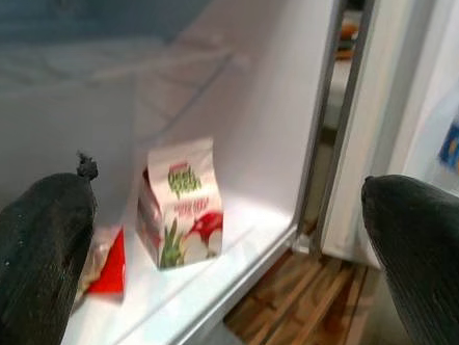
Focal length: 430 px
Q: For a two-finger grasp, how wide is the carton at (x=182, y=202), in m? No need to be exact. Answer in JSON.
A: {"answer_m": 0.08}
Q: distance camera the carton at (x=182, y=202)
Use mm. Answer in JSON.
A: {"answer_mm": 386}
